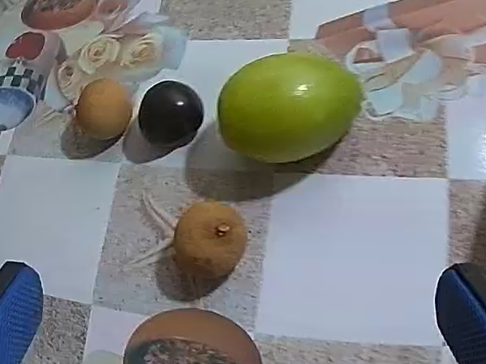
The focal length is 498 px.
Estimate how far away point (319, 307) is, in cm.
16.6
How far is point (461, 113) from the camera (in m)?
0.18
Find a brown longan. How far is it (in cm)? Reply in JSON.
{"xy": [210, 235], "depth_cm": 16.4}
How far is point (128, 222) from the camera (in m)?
0.20
